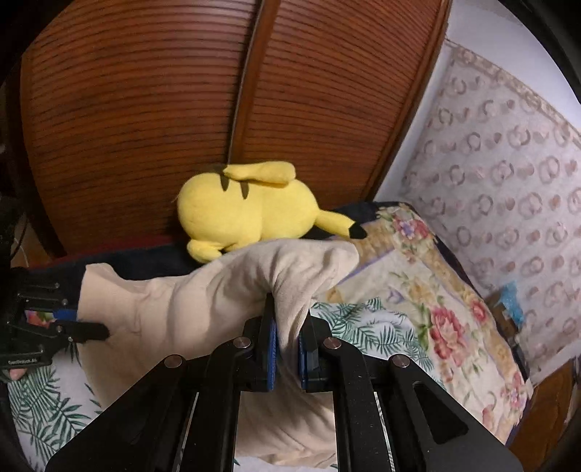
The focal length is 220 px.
Depth estimate for the bed near column 417, row 275, please. Give it in cm. Return JSON.
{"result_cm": 82}

The yellow plush toy near column 247, row 211 nearer to the lens than the surface at column 333, row 192? Return JSON.
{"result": true}

At what distance from the camera does the wooden louvred doors near column 181, row 91 appear? Give it in cm. Return JSON.
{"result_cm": 44}

Out of the surface at column 217, row 110 and the surface at column 431, row 201, which one is the farther away? Return JSON.
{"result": "surface at column 431, row 201"}

